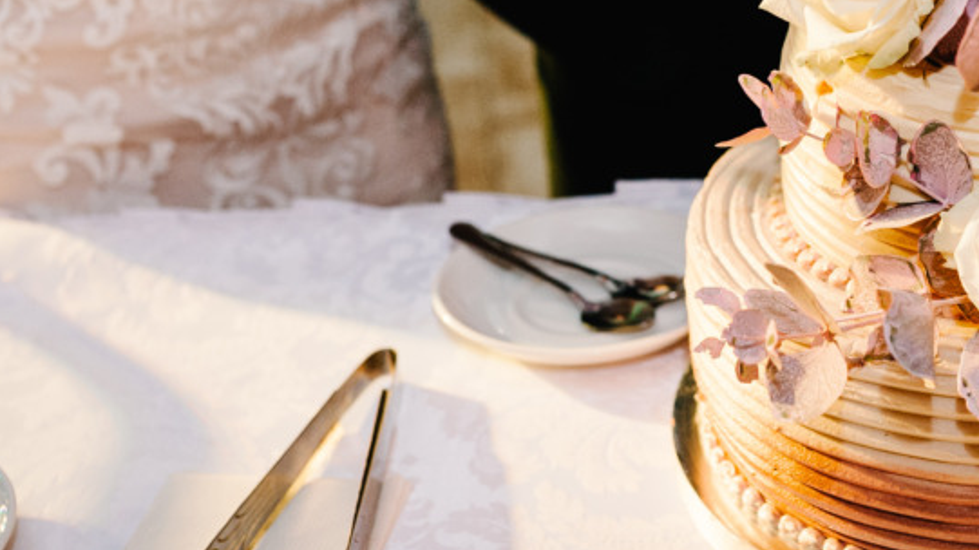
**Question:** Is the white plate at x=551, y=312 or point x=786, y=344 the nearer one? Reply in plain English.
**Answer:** Point x=786, y=344 is the nearer one.

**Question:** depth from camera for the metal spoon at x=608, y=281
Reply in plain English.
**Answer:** The depth is 1.164 m.

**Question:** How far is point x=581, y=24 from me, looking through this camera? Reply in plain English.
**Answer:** I'd estimate 1.580 m.

